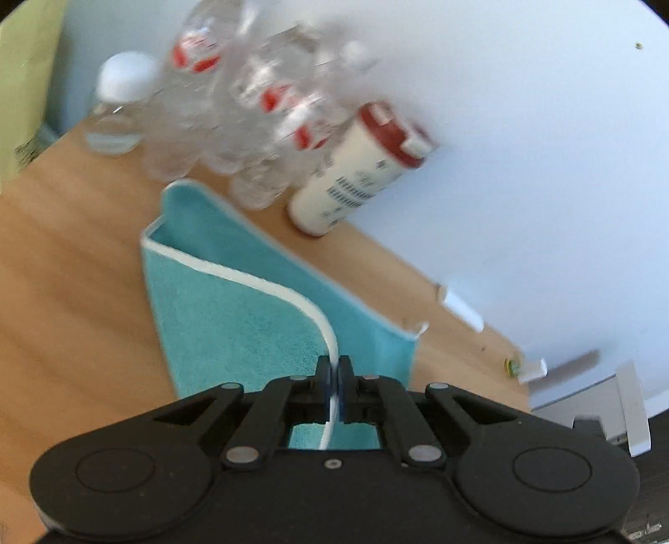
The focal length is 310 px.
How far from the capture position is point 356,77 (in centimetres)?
23.9

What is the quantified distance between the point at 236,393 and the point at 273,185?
0.930 feet

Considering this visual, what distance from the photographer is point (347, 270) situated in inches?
15.66

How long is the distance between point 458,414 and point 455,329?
464mm

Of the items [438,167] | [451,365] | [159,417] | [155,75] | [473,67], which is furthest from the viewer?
[451,365]

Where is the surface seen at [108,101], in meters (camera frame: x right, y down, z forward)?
(-0.215, -0.175, 0.197)

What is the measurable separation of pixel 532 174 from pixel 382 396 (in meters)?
0.41

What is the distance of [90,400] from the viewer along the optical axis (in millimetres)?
159

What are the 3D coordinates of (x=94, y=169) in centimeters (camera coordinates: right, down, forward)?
(-24.7, -11.9, 23.2)

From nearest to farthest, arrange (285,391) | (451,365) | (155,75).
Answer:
(285,391) < (155,75) < (451,365)

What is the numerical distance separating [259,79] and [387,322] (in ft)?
1.05

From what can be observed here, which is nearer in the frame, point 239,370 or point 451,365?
point 239,370

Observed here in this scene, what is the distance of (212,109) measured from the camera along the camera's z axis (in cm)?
26.3

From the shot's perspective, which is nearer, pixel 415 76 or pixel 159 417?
pixel 159 417

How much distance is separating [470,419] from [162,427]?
7.7 cm

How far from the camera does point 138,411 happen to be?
0.18m

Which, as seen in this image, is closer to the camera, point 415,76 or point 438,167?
point 415,76

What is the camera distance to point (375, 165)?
0.30m

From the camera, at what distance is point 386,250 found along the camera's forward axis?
47.6cm

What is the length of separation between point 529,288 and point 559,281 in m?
0.07

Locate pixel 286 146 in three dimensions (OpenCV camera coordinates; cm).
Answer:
(-4.9, -13.9, 28.7)

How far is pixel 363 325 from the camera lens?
36.5 cm

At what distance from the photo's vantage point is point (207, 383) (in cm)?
21.9
